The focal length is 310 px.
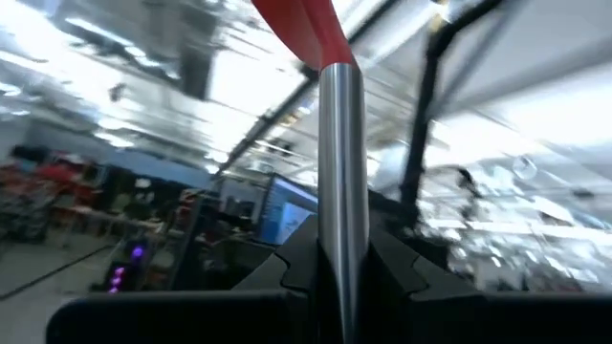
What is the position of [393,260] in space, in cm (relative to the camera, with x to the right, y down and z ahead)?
(2.0, 2.0, 7.2)

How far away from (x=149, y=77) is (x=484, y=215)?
462.3 centimetres

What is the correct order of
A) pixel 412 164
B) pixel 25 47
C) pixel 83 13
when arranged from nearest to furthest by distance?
pixel 412 164, pixel 83 13, pixel 25 47

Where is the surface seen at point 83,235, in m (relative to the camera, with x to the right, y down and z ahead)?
(-3.552, 0.958, 4.835)

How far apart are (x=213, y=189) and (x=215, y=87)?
175.0 cm

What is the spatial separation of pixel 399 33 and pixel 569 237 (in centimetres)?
336.0

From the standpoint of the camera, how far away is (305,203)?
1.091 metres

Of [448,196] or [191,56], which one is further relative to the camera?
[448,196]

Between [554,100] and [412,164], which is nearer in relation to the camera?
[412,164]

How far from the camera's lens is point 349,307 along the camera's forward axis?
0.071 m

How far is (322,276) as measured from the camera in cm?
7.6

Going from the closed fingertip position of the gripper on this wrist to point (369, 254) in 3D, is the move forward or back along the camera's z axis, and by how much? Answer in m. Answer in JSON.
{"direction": "back", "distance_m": 0.030}

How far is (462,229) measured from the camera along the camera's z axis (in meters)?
4.105

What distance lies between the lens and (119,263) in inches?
146.64

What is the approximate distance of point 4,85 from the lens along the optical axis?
4.181 m

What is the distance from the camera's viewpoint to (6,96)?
435.7 cm

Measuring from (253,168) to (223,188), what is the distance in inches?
21.99

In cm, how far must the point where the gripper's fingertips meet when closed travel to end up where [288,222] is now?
90.6

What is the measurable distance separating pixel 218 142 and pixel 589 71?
4302 millimetres

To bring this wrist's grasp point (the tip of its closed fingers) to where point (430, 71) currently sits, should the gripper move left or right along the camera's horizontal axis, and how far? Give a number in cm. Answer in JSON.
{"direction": "right", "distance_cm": 27.5}

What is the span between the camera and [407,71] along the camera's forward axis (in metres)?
2.712

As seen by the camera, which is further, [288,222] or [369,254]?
[288,222]

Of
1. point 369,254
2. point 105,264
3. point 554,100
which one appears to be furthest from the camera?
point 105,264

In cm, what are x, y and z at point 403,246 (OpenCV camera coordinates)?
(2.4, 1.8, 8.0)

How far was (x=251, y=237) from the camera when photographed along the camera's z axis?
872 millimetres

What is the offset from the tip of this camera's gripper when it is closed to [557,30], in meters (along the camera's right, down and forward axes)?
(1.586, -0.947, 1.851)

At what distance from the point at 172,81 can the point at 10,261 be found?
9.700ft
